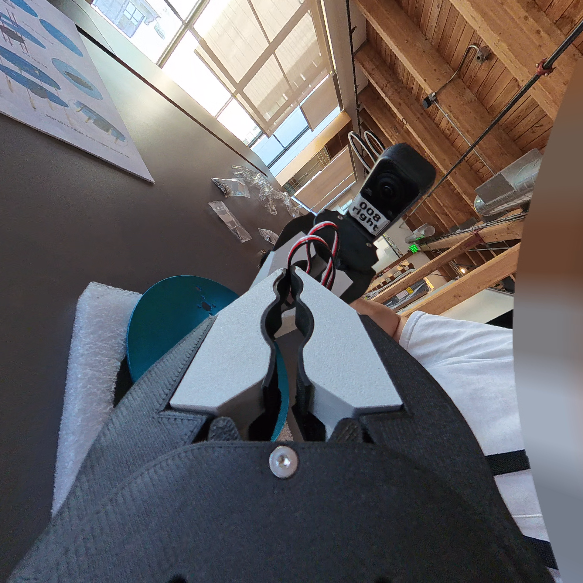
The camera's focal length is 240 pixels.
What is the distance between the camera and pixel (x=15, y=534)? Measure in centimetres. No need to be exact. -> 7 centimetres
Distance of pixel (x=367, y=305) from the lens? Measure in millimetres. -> 416 millimetres
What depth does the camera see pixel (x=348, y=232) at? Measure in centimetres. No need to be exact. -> 24 centimetres
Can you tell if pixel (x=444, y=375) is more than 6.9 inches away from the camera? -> yes
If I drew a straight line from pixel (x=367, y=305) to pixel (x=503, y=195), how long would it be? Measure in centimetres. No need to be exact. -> 328 centimetres
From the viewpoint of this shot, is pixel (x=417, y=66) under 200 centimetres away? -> no
